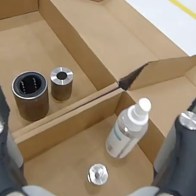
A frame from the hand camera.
Q: dist the small metal fitting at (97, 174) to the smaller steel bushing at (61, 83), in meters? Answer in a sentence.
A: A string stretched from the small metal fitting at (97, 174) to the smaller steel bushing at (61, 83) would measure 0.149 m.
Q: What is the Euclidean distance between the small white bottle at (127, 129) and the large dark cylinder at (30, 96), in meters? Answer in a sentence.
A: The distance of the small white bottle at (127, 129) from the large dark cylinder at (30, 96) is about 0.144 m.
Q: How far into the scene is the small white bottle at (127, 129), counting from the camera, in meters? Answer in a sentence.
A: From the lens, the small white bottle at (127, 129) is about 0.265 m away.
Q: Has the large dark cylinder at (30, 96) got more than 0.1 m of space between it and the camera?
A: yep
Q: How far is the small metal fitting at (97, 174) from where the picture was taken, in meters? Answer in a sentence.
A: In camera coordinates, the small metal fitting at (97, 174) has a depth of 0.306 m.
Q: Need depth of the point at (105, 175) from the camera. Give it in meters. Answer in a sentence.
A: The point at (105, 175) sits 0.308 m from the camera.
Q: Is the point at (112, 35) more remote from the camera than the smaller steel bushing at (61, 83)?
A: yep
Q: What is the distance between the camera and the point at (61, 26), in meters? Answer in a sentence.
A: The depth of the point at (61, 26) is 0.434 m.
